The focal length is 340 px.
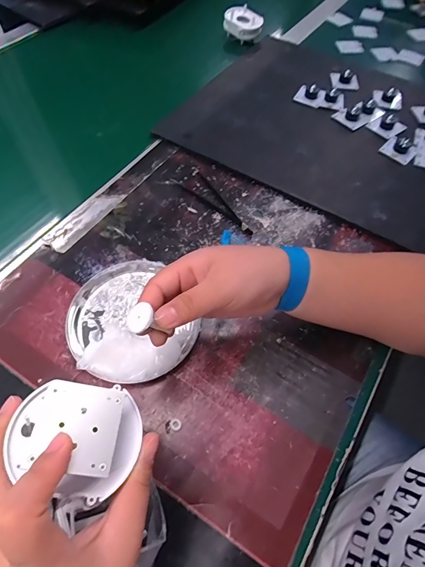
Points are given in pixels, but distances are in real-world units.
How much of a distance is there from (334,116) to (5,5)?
72.8cm

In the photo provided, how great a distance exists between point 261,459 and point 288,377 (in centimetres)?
7.5

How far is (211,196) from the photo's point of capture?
43.4cm

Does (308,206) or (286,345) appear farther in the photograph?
(308,206)

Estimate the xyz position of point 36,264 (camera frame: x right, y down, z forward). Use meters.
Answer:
(-0.195, -0.021, 0.378)

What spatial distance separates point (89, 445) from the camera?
0.177m

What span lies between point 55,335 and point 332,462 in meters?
0.280

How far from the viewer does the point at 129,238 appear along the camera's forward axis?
40.0cm

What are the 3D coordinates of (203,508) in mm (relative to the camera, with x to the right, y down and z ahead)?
(-7, 177, 267)

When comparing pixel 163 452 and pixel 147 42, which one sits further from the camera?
pixel 147 42

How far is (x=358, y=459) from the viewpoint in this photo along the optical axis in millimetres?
439

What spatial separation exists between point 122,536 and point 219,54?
0.799 m

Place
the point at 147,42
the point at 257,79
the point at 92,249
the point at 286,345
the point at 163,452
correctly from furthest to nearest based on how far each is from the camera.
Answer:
the point at 147,42, the point at 257,79, the point at 92,249, the point at 286,345, the point at 163,452

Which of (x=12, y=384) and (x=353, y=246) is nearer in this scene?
(x=12, y=384)

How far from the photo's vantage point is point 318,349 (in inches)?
13.19

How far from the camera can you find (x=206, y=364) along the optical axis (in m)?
0.325

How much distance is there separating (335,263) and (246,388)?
5.46 inches

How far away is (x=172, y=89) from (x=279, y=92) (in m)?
0.339

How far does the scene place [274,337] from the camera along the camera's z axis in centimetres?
34.0

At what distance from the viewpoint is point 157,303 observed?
0.235 meters

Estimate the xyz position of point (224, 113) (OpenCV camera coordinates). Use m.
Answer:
(0.017, -0.255, 0.510)

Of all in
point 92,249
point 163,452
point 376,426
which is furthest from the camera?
point 376,426

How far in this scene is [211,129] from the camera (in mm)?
486
